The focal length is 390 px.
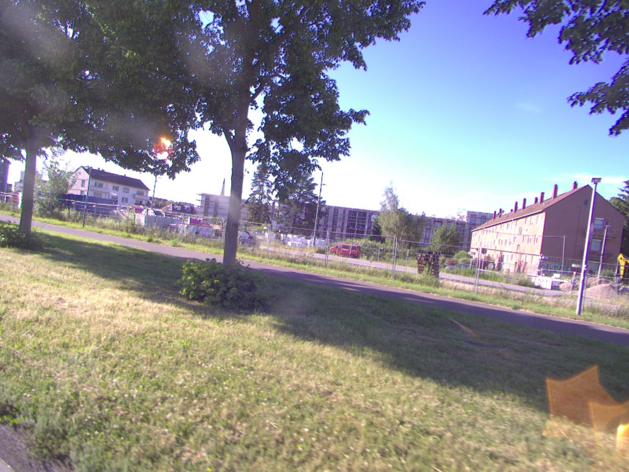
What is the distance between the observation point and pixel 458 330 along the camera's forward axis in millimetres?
8476

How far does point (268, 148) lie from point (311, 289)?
4162mm

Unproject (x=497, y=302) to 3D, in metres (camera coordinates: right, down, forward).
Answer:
(6.47, 2.27, 13.72)

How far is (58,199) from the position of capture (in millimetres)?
35717

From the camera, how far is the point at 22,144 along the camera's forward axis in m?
13.4

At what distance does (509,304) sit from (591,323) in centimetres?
234

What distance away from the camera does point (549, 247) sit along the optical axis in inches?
2067

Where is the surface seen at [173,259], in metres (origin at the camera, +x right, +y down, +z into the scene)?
(-5.39, 0.87, 14.76)

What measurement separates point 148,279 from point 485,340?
788 centimetres

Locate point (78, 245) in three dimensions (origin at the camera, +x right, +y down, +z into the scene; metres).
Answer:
(-9.83, 0.36, 16.05)

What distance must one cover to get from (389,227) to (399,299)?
181ft

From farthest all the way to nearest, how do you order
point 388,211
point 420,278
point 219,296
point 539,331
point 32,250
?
point 388,211 > point 420,278 > point 32,250 > point 539,331 > point 219,296

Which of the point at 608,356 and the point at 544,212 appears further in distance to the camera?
the point at 544,212

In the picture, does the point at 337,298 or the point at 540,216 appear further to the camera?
the point at 540,216

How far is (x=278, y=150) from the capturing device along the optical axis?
9963mm

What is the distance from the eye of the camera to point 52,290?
21.1ft

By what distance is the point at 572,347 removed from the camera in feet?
26.2

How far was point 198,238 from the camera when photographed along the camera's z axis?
977 inches

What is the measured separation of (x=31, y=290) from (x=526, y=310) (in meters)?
13.7

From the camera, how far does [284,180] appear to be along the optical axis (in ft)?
33.0

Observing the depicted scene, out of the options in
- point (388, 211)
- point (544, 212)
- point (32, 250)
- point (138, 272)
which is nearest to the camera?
point (138, 272)

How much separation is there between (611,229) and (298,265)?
50219 mm

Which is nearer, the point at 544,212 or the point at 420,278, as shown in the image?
the point at 420,278
